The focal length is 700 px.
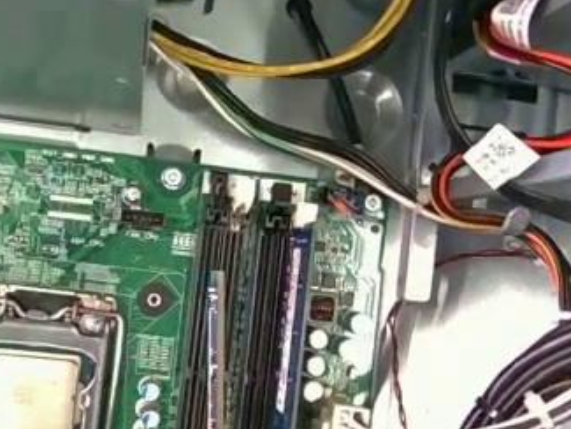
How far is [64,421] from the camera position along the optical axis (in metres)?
0.225

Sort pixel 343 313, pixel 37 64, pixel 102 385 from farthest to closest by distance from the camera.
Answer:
pixel 343 313, pixel 102 385, pixel 37 64

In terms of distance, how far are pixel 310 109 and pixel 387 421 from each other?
0.120 m

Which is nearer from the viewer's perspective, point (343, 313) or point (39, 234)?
point (39, 234)

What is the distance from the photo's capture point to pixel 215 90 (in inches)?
9.46

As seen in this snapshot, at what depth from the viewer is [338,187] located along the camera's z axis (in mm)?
253

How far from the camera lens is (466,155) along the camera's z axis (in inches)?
8.04

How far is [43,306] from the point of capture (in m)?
0.230

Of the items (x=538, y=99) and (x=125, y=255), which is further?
(x=538, y=99)

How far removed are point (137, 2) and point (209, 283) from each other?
131mm

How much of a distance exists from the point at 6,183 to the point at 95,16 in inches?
4.78

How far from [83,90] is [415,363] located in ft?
0.536

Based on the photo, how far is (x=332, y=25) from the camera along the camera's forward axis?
275mm

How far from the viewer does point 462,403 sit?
11.07 inches

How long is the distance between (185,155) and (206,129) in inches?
0.50

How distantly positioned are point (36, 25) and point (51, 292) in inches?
4.59

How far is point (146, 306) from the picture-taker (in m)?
0.240

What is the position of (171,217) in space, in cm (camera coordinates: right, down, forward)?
(-4.1, 0.1, 24.5)

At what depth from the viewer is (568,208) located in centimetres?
20.4

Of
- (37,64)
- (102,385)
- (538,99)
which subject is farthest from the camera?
(538,99)

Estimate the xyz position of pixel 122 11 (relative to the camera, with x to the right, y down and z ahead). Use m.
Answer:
(-0.030, -0.038, 0.128)

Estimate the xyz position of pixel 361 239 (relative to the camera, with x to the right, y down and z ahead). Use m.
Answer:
(0.027, 0.009, 0.260)

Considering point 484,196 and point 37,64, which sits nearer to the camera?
point 37,64
